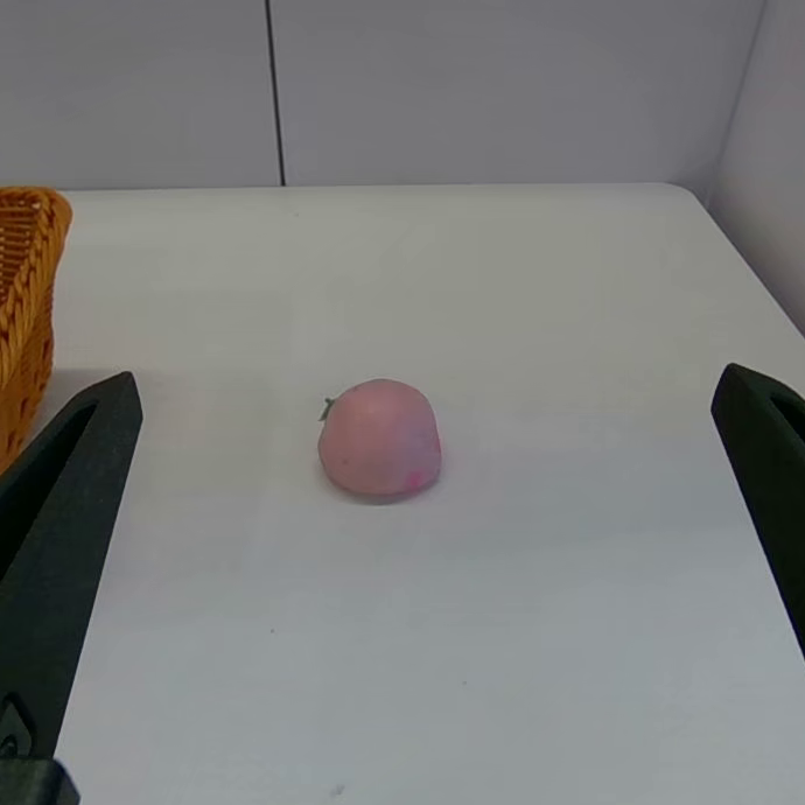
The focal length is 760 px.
1. Give a pixel on the table, and its distance along the optical axis in metres. If something is missing from the image, reply "absent".
(541, 268), 0.545 m
2. Give the pixel coordinates of the peach. If something is missing from the image, reply "absent".
(379, 440)
